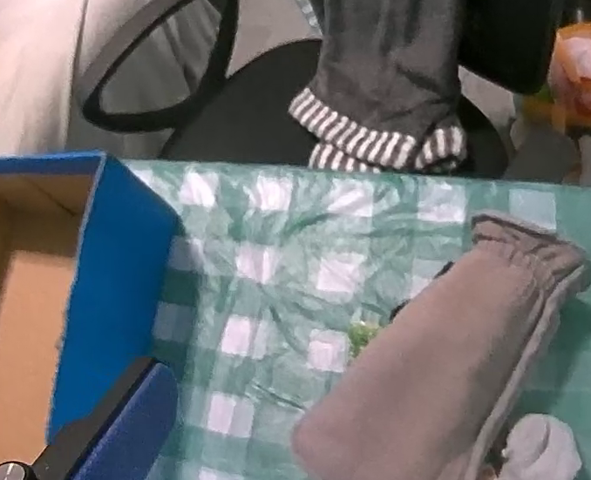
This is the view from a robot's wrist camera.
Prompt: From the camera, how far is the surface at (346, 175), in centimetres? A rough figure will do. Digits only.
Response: 43

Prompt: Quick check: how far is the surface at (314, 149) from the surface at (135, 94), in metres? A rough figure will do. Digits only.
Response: 0.68

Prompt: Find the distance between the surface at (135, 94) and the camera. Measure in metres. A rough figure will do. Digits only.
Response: 1.21

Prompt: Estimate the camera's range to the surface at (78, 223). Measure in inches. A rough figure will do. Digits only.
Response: 19

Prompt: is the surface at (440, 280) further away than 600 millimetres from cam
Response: no

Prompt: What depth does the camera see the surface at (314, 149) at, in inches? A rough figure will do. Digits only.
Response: 28

